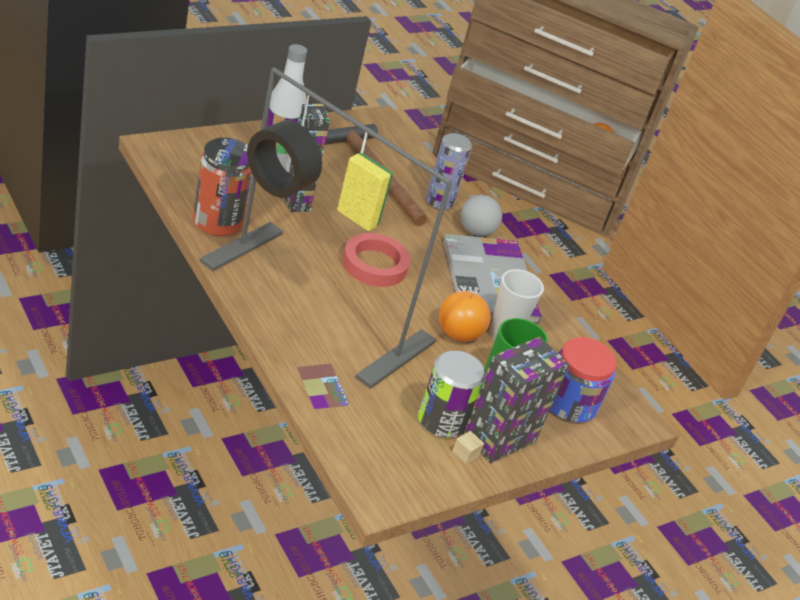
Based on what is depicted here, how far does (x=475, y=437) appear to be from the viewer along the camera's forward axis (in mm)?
1717

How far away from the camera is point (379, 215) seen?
68.23 inches

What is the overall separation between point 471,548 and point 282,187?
3.592 ft

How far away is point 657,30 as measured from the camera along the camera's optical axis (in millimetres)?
3198

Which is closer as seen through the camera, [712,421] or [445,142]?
[445,142]

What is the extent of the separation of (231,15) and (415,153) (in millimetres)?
1989

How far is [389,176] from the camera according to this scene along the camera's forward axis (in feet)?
5.530

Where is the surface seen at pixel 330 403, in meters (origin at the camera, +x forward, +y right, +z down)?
(1.743, -0.100, 0.148)

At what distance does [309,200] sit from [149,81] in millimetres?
437

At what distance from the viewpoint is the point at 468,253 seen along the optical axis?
6.762 feet

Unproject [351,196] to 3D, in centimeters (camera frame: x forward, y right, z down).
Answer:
(172.3, -6.9, -14.7)

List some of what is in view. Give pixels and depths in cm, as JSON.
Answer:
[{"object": "can", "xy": [451, 394], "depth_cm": 168.2}, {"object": "sponge", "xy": [364, 191], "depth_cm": 170.3}]

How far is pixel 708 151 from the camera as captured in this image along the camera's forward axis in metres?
3.006

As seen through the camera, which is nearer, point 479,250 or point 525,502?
point 479,250

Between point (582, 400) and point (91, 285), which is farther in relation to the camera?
point (91, 285)

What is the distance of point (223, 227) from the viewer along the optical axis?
1957mm

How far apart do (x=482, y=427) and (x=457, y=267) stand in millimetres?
390

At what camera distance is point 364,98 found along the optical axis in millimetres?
3850
